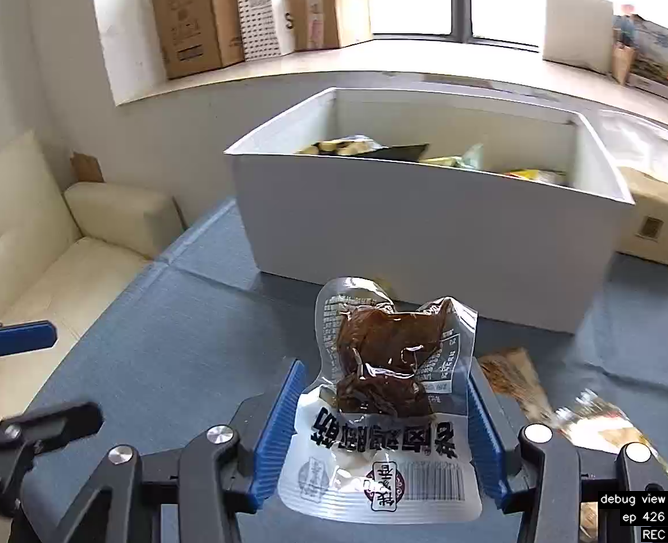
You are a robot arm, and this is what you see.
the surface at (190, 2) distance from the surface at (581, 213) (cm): 92.6
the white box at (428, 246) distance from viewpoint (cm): 23.0
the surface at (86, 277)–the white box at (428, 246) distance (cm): 97.8
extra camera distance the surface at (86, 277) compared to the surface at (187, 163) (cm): 11.5
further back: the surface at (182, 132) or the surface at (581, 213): surface at (182, 132)
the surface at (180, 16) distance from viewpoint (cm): 66.2
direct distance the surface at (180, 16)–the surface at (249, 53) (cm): 22.8
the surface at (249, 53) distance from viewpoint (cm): 74.2
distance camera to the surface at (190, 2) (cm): 62.5
